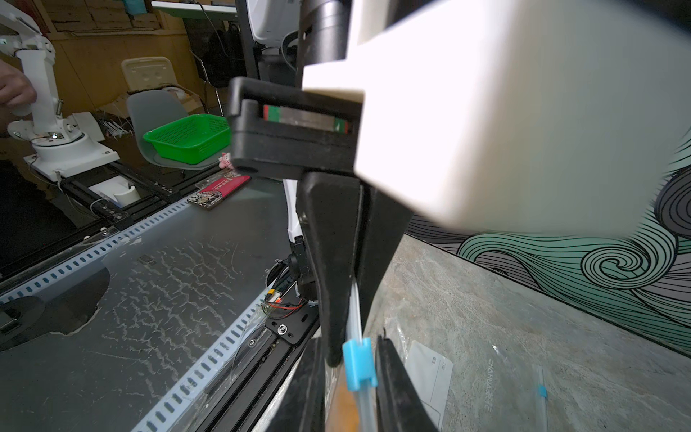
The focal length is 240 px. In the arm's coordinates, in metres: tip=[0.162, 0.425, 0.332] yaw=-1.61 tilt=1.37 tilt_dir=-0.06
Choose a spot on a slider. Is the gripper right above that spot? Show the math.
Slider: at (359, 364)
Spot straight below the gripper: (353, 352)
Offset right in the picture ≈ 0.002 m
Offset up in the picture ≈ -0.005 m
Picture right, in the arm's axes = (cos(yaw), sin(yaw)) = (cos(-1.61), sin(-1.61)) = (-0.039, -0.999)
Picture up, in the arm's axes = (-sin(yaw), cos(yaw)) = (0.999, -0.039)
Move = offset right × picture right + offset up × picture up = 0.002 × (-0.039, -0.999) + (-0.005) × (0.999, -0.039) = (-0.005, -0.002) m
New position = tip + move = (0.162, 0.425) + (-0.005, -0.002) = (0.157, 0.423) m
Distance to move = √((-0.005)² + (-0.002)²) = 0.005 m
Lined up (within 0.02 m)? 0.005 < 0.02, so yes
